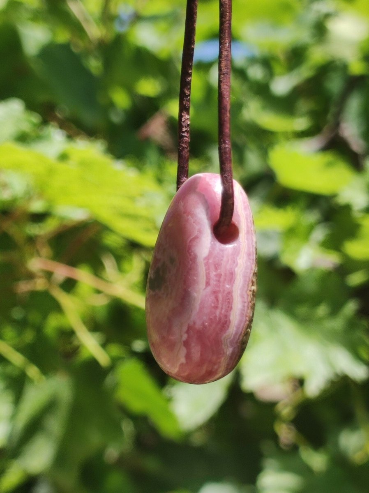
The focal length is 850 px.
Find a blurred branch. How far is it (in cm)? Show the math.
Pixel: (90, 281)
Edges: (32, 259), (144, 301)
Size in the image = sqrt((144 - 32)^2 + (301 - 259)^2) = 120 px
True size: about 6.4 cm
Distance from the camera = focal length * true size / size in the image = 850 * 6.4 / 120 = 45.3 cm
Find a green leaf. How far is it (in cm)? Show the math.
Pixel: (41, 423)
Edges: (26, 470), (54, 376)
Size in the image = sqrt((54 - 26)^2 + (470 - 376)^2) = 98 px
True size: about 5.3 cm
Distance from the camera = focal length * true size / size in the image = 850 * 5.3 / 98 = 46.0 cm
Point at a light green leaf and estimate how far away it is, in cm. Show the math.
Pixel: (310, 169)
Edges: (269, 160), (350, 180)
Size in the image = sqrt((350 - 269)^2 + (180 - 160)^2) = 83 px
True size: about 4.9 cm
Distance from the camera = focal length * true size / size in the image = 850 * 4.9 / 83 = 50.2 cm
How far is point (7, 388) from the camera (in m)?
0.453
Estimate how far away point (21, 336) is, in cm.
46.2
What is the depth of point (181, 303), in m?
0.268
